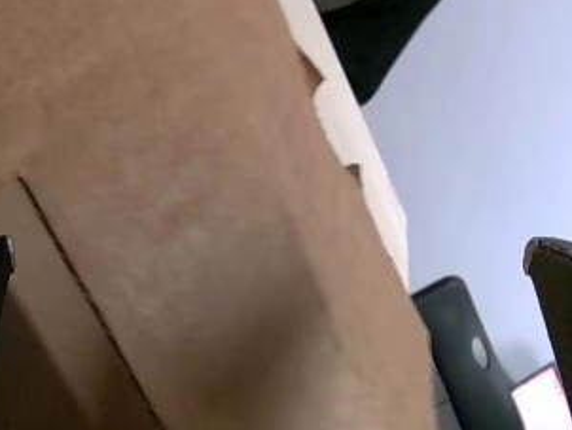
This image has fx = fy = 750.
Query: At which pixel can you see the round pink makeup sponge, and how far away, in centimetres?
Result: I don't see any round pink makeup sponge in this image.
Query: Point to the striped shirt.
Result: There isn't a striped shirt in this view.
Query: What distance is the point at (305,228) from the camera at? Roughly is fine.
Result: 11 centimetres
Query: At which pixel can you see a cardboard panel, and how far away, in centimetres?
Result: (161,188), 9 centimetres
